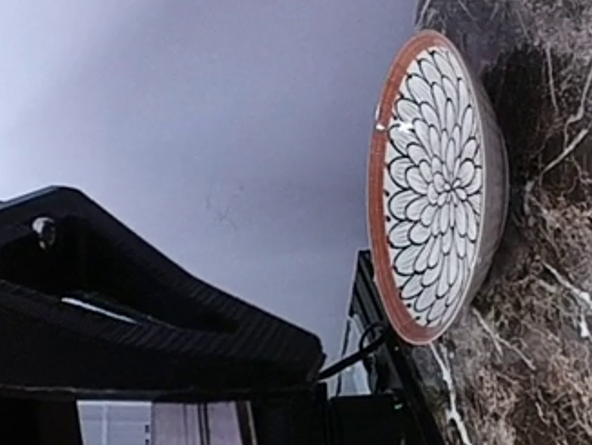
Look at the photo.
Prompt: what is distance of the spot at column 118, row 324 to the camera
A rough figure will do.
Response: Approx. 99 mm.

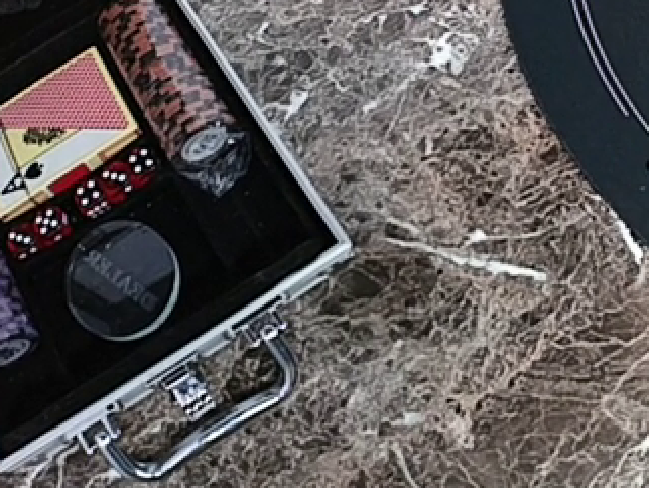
Prompt: what is distance of the spot at column 87, row 335 to the camera
A rough figure will do.
Response: Approx. 335 mm.

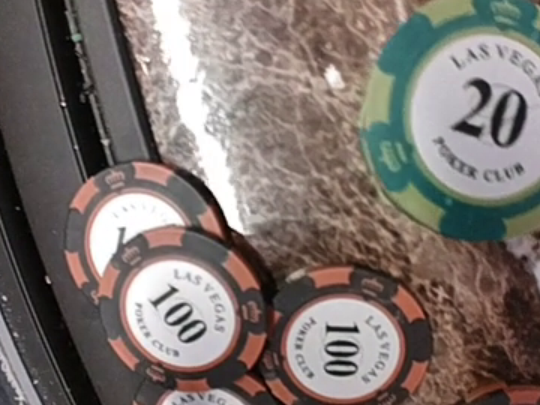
Prompt: what is distance of the spot at column 530, row 290 to the camera
A rough figure will do.
Response: Approx. 106 mm.

